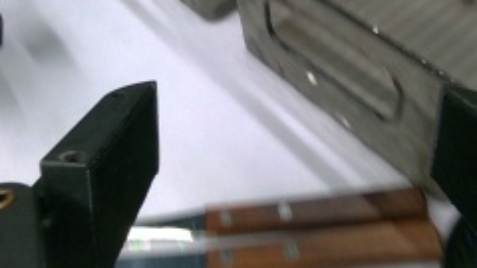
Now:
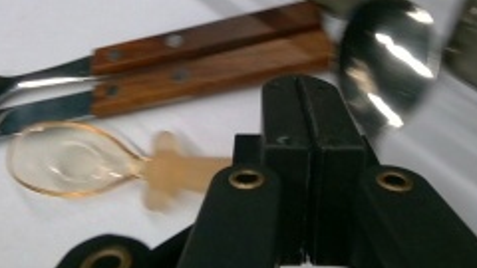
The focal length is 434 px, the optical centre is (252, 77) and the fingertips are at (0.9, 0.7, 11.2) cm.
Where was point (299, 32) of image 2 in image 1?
[405, 219]
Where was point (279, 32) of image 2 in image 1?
[385, 216]
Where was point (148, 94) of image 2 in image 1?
[260, 265]
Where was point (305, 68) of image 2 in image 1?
[411, 260]
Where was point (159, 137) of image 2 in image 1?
out of view
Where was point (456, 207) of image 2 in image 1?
out of view
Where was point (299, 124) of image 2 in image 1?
out of view
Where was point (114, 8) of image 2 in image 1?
[220, 158]
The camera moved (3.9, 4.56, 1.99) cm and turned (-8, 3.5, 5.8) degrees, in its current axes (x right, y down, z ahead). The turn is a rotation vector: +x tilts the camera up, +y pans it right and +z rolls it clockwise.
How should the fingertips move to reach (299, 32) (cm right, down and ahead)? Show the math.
Same point in image 1: (405, 219)
Lens distortion: small
With the camera's turn undone = (405, 219) rotated by (8, -3.5, -5.8) degrees = (381, 139)
Disparity in y = 139 - 32 = 107 px
Pixels from centre = 139 - 77 = 62 px
Depth = (focal length * move down - pixels from centre * move ahead) / disparity = (434 * 4.56 - 62 * 1.99) / 107 = (1979.04 - 123.38) / 107 = 1855.66 / 107 = 17.3 cm
Right of the camera = (x - centre x) * depth / focal length = (299 - 252) * 17.3 / 434 = 1.9 cm
Down from the camera = (y - centre y) * depth / focal length = (32 - 77) * 17.3 / 434 = -1.8 cm
Offset = (right, down, depth) - fingertips = (1.9, -1.8, 17.3) - (0.9, 0.7, 11.2) = (1.0, -2.5, 6.1) cm
Between the fingers? no
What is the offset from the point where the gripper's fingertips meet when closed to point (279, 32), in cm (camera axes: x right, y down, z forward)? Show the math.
Same point in image 1: (385, 216)
Lens distortion: small
With the camera's turn undone = (385, 216) rotated by (8, -3.5, -5.8) degrees = (362, 138)
Disparity in y = 138 - 32 = 106 px
Pixels from centre = 138 - 77 = 61 px
Depth = (focal length * move down - pixels from centre * move ahead) / disparity = (434 * 4.56 - 61 * 1.99) / 106 = (1979.04 - 121.39) / 106 = 1857.65 / 106 = 17.5 cm
Right of the camera = (x - centre x) * depth / focal length = (279 - 252) * 17.5 / 434 = 1.1 cm
Down from the camera = (y - centre y) * depth / focal length = (32 - 77) * 17.5 / 434 = -1.8 cm
Offset = (right, down, depth) - fingertips = (1.1, -1.8, 17.5) - (0.9, 0.7, 11.2) = (0.2, -2.5, 6.3) cm
Between the fingers? no
